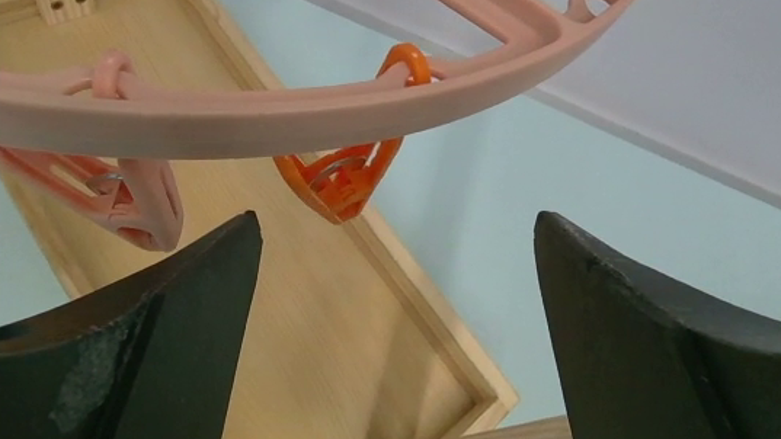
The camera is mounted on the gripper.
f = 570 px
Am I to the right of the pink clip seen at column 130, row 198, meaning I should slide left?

yep

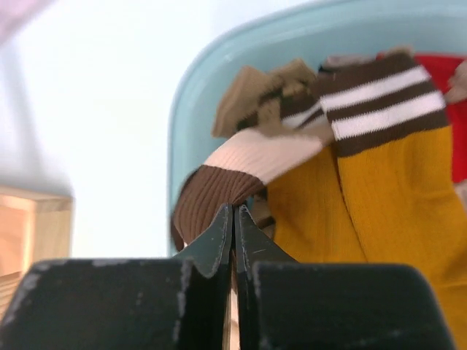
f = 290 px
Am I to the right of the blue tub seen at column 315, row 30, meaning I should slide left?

nope

